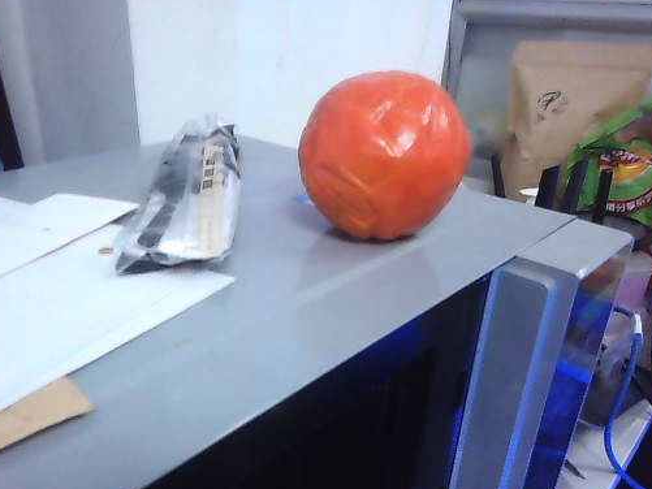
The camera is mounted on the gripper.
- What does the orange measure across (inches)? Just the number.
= 2.9
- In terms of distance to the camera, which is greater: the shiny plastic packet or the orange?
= shiny plastic packet
